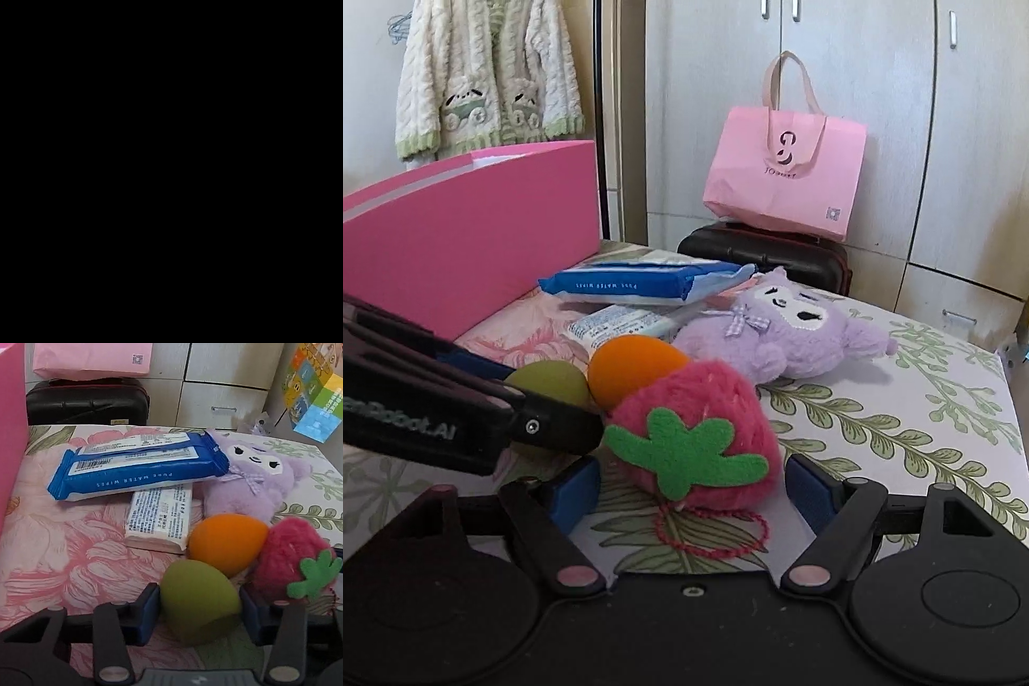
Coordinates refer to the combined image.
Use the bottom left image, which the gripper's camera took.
### Now find how far the floral bedspread near <70, 555> is from the white tissue pack near <160, 520>. No need to be exact.
About 6 centimeters.

### how far away is the blue wipes pack near <136, 469> from the camera in this shot
No need to be exact.
About 19 centimeters.

### the white tissue pack near <160, 520> further from lens than the green egg-shaped sponge near <199, 600>
Yes.

### What's the range from the camera to the purple plush toy near <257, 473>? No need to be exact.
About 22 centimeters.

